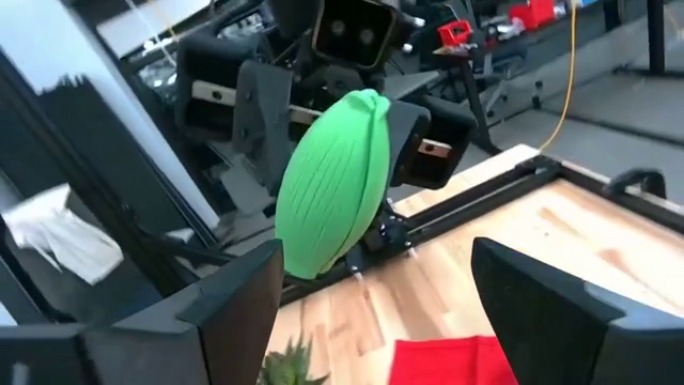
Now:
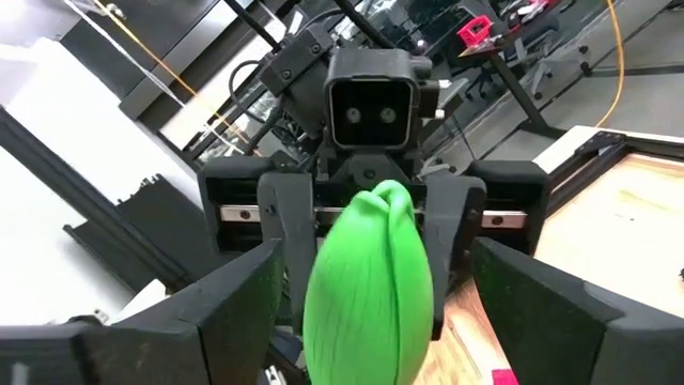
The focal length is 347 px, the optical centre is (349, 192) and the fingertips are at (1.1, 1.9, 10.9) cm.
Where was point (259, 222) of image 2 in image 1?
[230, 106]
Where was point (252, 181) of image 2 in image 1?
[232, 65]
